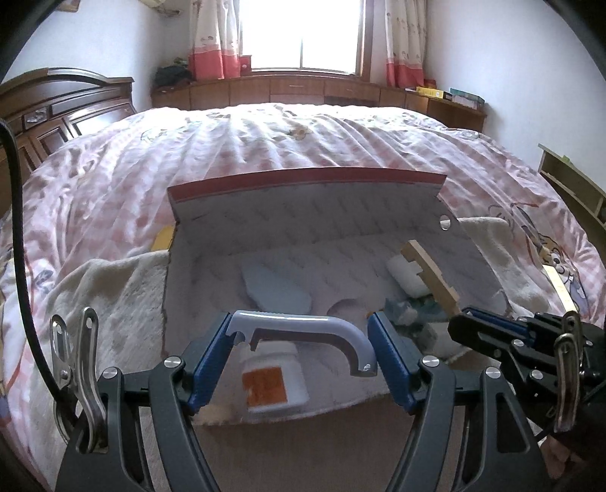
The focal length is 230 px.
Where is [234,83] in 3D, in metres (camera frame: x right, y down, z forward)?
(-0.631, -1.566, 1.645)

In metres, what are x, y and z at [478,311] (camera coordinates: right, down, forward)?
(0.116, 0.038, 0.118)

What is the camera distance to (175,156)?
0.38 m

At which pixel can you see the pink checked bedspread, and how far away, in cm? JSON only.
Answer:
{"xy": [264, 139], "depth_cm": 38.6}

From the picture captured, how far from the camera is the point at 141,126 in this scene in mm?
600

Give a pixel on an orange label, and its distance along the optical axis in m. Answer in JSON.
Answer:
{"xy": [273, 378], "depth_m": 0.124}

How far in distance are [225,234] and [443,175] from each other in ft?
0.77

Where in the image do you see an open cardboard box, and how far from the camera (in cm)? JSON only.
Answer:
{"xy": [303, 211], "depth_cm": 21.6}

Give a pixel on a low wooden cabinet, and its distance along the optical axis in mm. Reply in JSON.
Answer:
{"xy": [303, 88], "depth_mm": 1798}

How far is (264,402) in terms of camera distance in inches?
4.44

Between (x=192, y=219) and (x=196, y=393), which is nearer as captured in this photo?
(x=196, y=393)

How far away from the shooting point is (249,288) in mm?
192

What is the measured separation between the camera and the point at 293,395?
4.58 inches

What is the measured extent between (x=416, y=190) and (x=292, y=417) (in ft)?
0.76

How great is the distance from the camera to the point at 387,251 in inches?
9.81

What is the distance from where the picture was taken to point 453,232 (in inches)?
8.74

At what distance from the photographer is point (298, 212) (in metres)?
0.22

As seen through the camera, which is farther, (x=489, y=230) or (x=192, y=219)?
(x=489, y=230)

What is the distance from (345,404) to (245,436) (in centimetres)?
8.4

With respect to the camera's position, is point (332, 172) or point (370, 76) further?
point (370, 76)

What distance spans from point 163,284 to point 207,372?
0.17 meters

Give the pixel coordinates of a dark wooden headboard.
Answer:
(57, 110)
